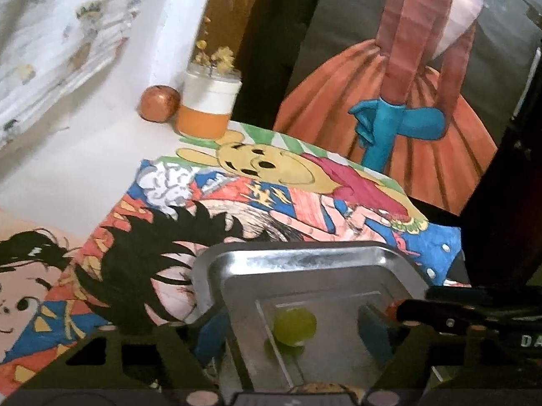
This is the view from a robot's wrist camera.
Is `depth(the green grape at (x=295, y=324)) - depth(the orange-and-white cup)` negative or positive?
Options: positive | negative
negative
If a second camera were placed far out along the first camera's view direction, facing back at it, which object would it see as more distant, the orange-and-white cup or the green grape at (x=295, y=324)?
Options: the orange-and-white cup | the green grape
the green grape
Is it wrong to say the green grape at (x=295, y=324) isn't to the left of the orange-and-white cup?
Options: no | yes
no
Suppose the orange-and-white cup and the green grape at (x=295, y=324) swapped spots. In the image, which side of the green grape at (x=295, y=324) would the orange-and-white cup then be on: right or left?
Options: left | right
right
